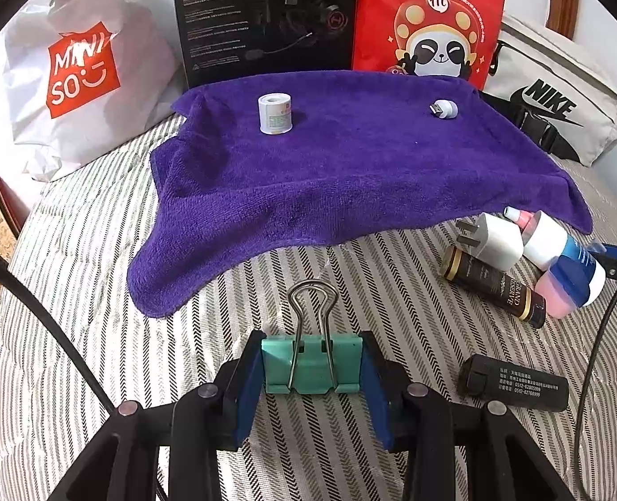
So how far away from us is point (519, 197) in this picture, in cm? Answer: 17 centimeters
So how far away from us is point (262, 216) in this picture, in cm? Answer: 13 centimeters
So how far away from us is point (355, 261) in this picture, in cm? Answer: 15 centimeters
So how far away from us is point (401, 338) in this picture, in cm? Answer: 12 centimeters
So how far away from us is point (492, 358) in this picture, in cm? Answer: 11 centimeters
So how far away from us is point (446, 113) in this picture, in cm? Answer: 26 centimeters
